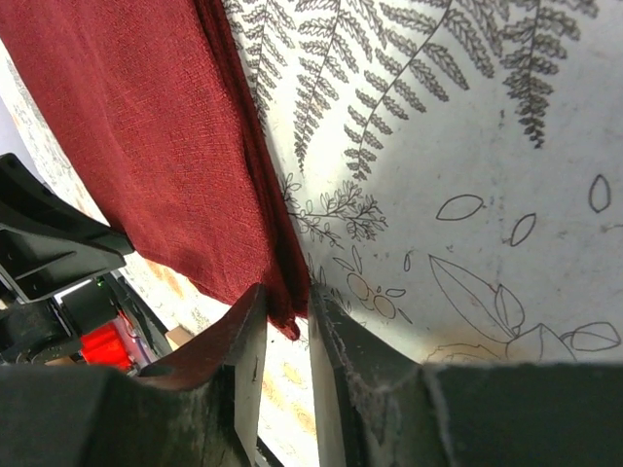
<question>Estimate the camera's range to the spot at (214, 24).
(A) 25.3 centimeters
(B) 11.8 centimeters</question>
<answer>B</answer>
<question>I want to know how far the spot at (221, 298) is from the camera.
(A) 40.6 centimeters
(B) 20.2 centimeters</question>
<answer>B</answer>
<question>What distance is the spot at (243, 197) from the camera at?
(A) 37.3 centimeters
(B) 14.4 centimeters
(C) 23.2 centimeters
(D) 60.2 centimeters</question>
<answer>B</answer>
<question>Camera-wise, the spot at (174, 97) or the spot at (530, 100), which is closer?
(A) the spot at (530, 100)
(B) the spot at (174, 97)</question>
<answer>A</answer>
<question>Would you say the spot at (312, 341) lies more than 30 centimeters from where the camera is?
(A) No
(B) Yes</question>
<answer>A</answer>
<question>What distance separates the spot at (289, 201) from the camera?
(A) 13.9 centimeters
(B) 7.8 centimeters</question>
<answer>A</answer>
